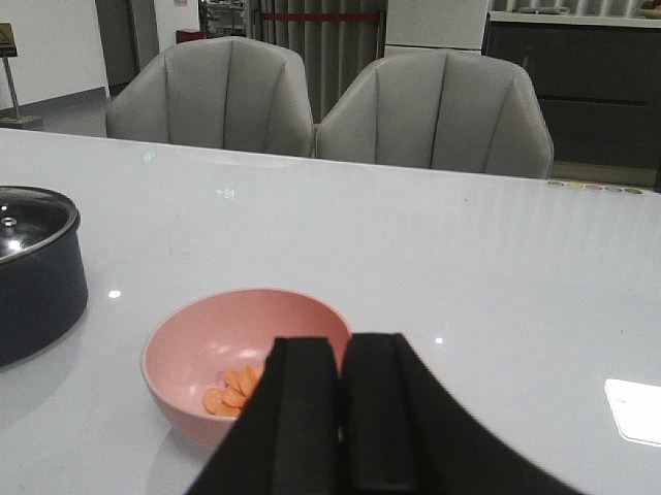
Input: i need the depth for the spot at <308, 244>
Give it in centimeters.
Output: Depth: 59.7 centimeters.
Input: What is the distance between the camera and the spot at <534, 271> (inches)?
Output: 21.7 inches, roughly.
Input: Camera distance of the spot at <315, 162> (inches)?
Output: It's about 35.2 inches away.
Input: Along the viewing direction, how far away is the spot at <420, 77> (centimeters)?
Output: About 112.9 centimeters from the camera.
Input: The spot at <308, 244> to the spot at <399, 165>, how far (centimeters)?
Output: About 61.0 centimeters apart.
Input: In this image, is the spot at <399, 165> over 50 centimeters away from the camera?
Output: yep
